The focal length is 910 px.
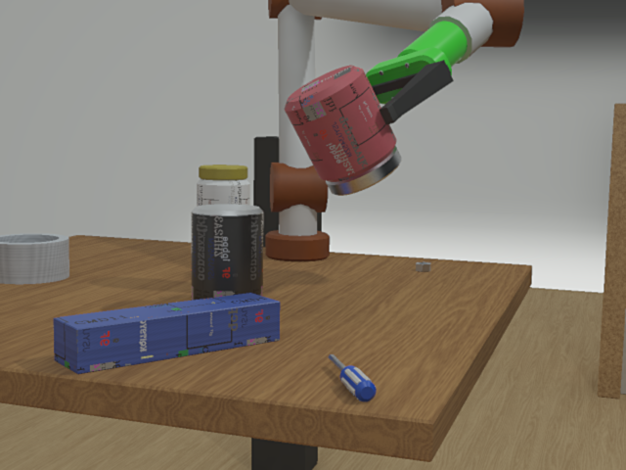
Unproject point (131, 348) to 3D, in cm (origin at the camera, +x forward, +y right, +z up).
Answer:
(74.7, -14.8, -9.2)

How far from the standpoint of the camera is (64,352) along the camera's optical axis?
2.427 feet

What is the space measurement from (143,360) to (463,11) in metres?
0.501

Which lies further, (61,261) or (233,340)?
(61,261)

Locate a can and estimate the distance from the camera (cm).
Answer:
(226, 251), 90.9 cm

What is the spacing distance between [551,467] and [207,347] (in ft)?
6.701

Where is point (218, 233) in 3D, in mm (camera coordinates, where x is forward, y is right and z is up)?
(907, -94, 1)

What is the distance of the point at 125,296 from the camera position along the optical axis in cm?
102.9

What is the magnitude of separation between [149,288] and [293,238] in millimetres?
269

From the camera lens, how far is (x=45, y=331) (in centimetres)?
86.0

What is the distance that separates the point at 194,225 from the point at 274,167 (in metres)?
0.378

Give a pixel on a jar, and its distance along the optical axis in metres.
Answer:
(343, 130), 0.809 metres

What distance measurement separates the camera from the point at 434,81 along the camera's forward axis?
85.2cm

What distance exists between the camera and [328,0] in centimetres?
123.0

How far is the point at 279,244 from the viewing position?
1.286 m

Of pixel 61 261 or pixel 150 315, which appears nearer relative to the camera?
pixel 150 315

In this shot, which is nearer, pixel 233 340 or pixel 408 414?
pixel 408 414

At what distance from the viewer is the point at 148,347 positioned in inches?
29.77

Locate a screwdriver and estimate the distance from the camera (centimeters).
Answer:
[355,381], 66.5 centimeters

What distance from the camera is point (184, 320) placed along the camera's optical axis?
77.5 cm
